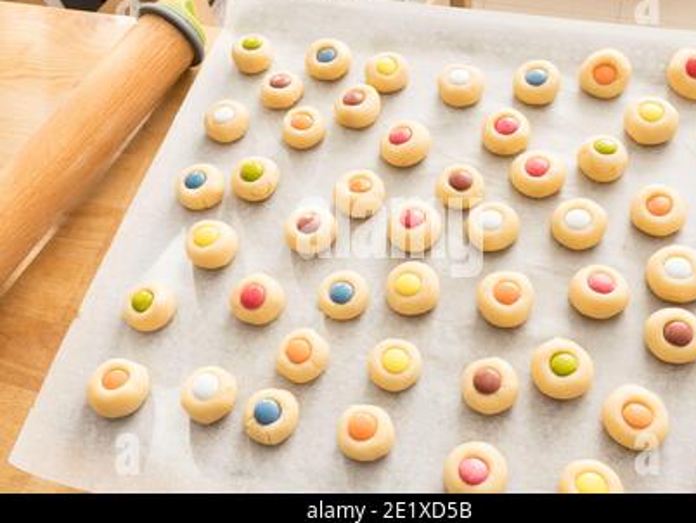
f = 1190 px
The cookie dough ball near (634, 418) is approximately 3.1 cm in width.
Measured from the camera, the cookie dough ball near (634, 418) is 53.1 cm away.
